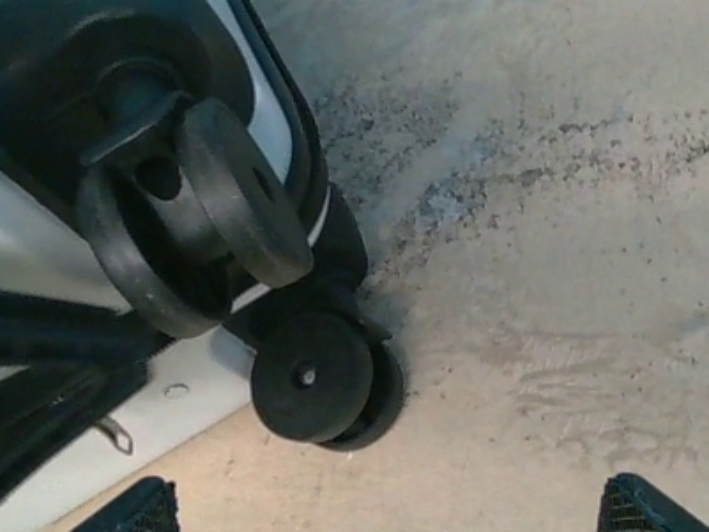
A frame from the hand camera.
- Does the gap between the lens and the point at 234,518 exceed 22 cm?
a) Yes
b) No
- a
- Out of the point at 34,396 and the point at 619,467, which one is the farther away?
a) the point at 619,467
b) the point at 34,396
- a
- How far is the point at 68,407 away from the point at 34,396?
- 1.5 cm
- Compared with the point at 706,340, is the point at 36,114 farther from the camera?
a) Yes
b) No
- b
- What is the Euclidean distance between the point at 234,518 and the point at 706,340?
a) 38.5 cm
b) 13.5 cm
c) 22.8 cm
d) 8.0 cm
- c
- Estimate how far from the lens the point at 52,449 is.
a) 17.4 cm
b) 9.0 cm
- a
